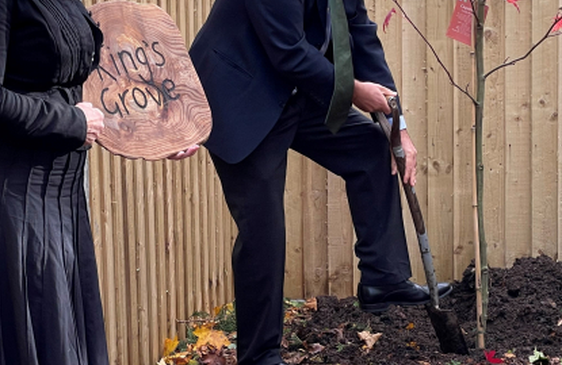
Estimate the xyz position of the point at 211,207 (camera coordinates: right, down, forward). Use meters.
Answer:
(-0.36, 0.13, 6.05)

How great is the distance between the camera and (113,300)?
4847mm

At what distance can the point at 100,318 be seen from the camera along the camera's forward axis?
323 cm

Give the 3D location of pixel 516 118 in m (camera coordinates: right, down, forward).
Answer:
(1.23, -0.34, 5.99)

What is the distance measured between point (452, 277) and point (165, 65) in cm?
307

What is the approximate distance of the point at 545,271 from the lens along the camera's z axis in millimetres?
5869

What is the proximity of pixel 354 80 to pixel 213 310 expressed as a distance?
1929 millimetres

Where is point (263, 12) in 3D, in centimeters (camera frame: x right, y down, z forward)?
(-7, -67, 453)

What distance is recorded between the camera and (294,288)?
6428 millimetres

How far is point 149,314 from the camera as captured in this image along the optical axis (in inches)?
207

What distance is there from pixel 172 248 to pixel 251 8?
56.7 inches

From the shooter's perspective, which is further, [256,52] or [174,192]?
[174,192]

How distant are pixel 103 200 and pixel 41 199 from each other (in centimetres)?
181

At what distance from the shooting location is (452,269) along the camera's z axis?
6.17 meters

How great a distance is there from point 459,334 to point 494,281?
89 cm

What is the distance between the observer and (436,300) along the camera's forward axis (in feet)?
16.1

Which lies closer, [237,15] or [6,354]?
[6,354]

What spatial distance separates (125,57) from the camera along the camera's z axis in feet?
11.1

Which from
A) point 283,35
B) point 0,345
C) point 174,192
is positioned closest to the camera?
point 0,345

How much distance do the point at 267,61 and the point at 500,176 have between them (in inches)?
74.1

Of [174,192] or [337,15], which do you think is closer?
[337,15]

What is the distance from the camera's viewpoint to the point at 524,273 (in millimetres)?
5849

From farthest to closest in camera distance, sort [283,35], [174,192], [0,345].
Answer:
[174,192] → [283,35] → [0,345]
